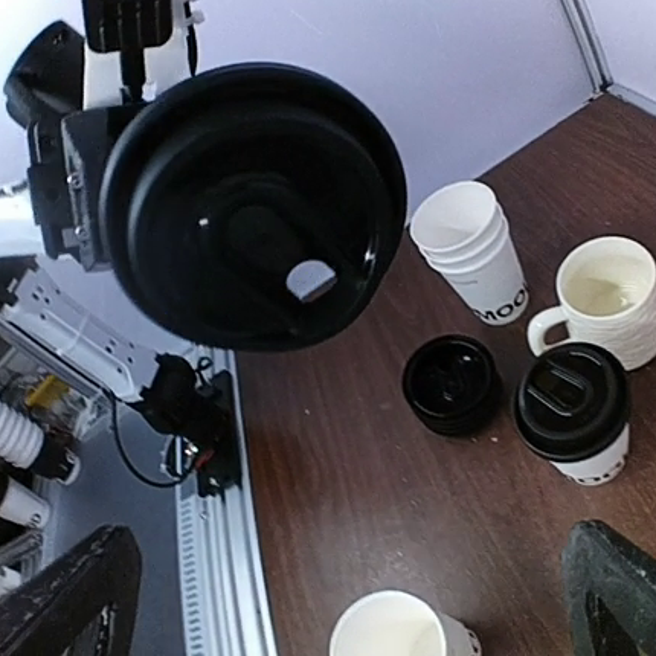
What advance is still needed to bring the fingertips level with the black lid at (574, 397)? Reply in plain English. The forward distance from the fingertips along the gripper's pointing direction to the black lid at (574, 397) is 0.203m.
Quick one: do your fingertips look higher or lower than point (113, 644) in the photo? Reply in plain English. The fingertips are higher in the photo.
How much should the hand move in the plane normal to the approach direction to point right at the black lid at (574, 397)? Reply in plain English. In the gripper's frame, pointing the fingers straight at the black lid at (574, 397) calls for a shift of 0.154m right and 0.112m down.
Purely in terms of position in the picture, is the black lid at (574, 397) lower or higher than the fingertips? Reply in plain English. The black lid at (574, 397) is higher in the picture.
